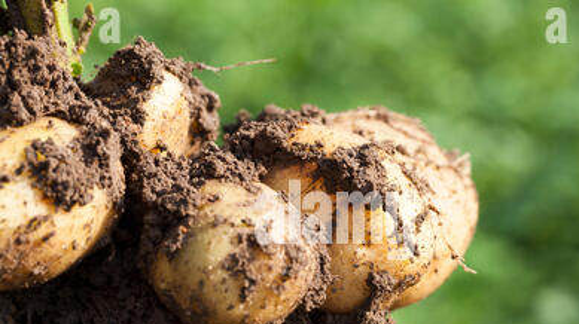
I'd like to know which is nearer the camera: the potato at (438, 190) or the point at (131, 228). I'd say the point at (131, 228).
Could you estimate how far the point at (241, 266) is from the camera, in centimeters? Approximately 32.3 cm.
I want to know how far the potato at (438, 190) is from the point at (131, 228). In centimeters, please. That's roughly 11.1 cm.
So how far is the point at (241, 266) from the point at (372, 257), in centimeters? About 4.6 cm.
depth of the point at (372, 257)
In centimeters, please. Estimated at 34.9 cm.
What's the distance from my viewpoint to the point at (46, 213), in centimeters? The point at (46, 213) sits about 31.4 cm away.
